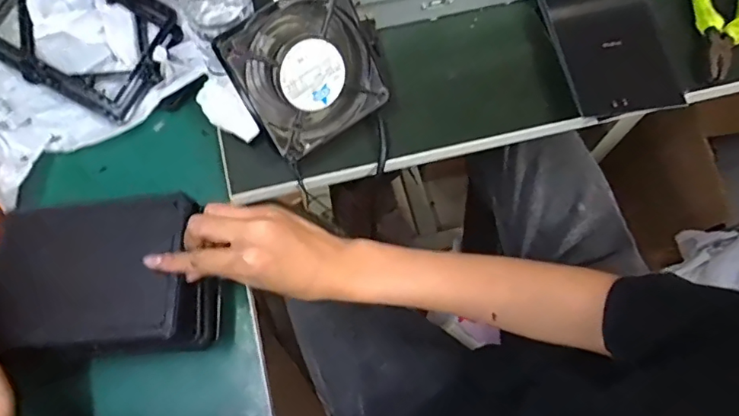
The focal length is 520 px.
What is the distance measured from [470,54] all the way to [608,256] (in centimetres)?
26.7

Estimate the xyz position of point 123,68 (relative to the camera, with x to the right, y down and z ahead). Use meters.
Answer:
(-0.255, -0.144, 0.537)

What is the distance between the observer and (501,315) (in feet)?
1.342

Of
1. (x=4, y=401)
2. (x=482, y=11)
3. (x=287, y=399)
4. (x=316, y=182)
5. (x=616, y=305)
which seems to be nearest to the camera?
(x=4, y=401)

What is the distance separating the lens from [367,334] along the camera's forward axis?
55.1 centimetres

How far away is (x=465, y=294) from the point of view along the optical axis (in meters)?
0.407

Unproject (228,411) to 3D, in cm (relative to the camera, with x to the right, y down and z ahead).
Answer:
(-11.9, 17.2, 43.6)

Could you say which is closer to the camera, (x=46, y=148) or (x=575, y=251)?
(x=46, y=148)

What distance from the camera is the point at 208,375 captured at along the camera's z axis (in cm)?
43.9

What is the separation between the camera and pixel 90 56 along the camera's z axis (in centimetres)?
53.2

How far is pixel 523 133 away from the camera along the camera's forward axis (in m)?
0.506

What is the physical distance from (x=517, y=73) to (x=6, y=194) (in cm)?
50.2

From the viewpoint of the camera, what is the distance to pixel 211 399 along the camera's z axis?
436 mm

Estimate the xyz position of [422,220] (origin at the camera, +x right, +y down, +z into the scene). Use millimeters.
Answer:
(114, 29, 1143)

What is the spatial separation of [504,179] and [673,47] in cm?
22.4

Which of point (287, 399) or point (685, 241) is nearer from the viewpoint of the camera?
point (685, 241)

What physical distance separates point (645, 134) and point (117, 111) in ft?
2.249

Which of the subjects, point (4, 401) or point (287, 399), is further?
point (287, 399)

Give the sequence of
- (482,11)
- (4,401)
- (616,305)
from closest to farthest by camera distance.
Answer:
(4,401) < (616,305) < (482,11)

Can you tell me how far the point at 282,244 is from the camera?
38.0 cm

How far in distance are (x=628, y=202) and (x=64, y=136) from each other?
77.9cm

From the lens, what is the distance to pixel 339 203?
120.4 cm

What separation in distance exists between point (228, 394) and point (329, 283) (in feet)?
0.463
